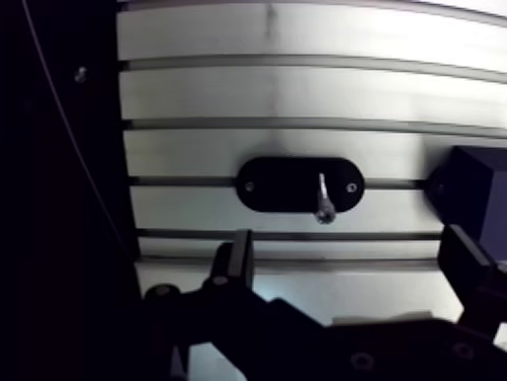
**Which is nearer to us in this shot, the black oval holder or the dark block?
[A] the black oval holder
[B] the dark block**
[B] the dark block

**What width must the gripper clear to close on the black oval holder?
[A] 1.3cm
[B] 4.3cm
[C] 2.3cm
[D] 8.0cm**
[B] 4.3cm

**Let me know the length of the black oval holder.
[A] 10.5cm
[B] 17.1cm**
[A] 10.5cm

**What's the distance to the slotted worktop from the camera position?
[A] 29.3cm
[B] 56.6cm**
[A] 29.3cm

